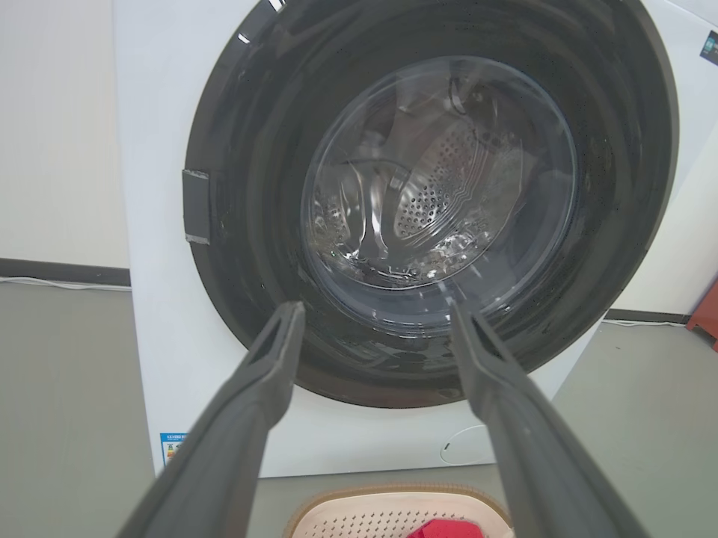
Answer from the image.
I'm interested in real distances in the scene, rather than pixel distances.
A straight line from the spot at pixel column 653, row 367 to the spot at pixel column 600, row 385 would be 12.5 inches long.
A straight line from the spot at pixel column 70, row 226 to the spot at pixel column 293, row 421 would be 35.1 inches long.
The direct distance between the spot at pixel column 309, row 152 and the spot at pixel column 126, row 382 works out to 25.5 inches.
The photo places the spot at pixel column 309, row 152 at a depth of 13.7 inches.
